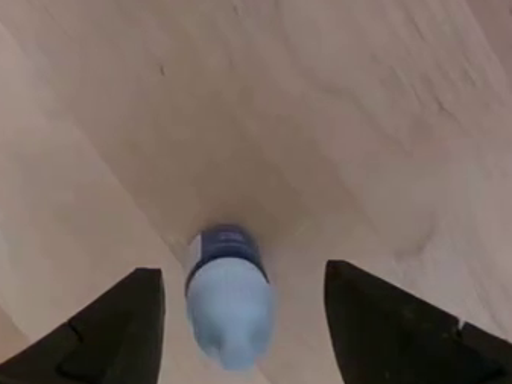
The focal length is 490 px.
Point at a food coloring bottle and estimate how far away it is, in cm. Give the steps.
Position in the image: (227, 292)
Endpoints: (186, 296), (275, 296)
Size in the image = 275 − 186 = 89 px
True size ≈ 1.8 cm
Depth = focal length × true size ÷ size in the image = 490 × 1.8 ÷ 89 = 9.9 cm
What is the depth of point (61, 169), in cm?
12.3
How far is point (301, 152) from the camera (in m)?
0.122
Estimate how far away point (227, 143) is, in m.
0.122
